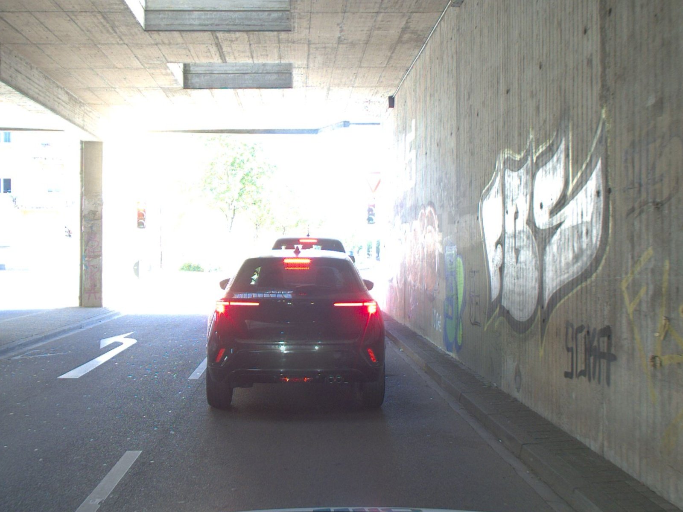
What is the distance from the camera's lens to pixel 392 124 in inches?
635

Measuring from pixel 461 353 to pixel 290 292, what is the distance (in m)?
3.72

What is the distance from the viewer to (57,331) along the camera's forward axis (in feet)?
40.9

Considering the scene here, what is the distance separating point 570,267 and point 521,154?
164 centimetres

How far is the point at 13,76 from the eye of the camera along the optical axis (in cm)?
1175

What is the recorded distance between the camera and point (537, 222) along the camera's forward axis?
21.4 feet

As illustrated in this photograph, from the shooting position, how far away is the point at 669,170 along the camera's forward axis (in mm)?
4188

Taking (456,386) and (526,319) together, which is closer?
(526,319)

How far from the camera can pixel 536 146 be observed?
649cm

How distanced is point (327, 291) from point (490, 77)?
330 centimetres

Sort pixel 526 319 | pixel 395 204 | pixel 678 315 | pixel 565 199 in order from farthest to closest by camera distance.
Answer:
pixel 395 204 > pixel 526 319 > pixel 565 199 > pixel 678 315

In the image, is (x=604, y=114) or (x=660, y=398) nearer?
(x=660, y=398)

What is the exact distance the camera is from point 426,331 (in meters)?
12.1

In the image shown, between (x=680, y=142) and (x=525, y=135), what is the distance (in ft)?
9.06

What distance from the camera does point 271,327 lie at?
6.50m

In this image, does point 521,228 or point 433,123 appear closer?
point 521,228

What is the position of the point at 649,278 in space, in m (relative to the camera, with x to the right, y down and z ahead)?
(1.97, 0.14, 4.45)

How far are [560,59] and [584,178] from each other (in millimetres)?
1110

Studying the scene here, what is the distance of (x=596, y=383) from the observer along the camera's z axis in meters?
5.22

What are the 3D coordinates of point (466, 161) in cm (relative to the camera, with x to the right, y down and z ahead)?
(165, -119, 914)

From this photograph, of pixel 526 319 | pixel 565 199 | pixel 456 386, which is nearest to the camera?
pixel 565 199

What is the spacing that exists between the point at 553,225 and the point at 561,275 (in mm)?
455

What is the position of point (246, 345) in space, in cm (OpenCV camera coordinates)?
(-88, 79, 635)
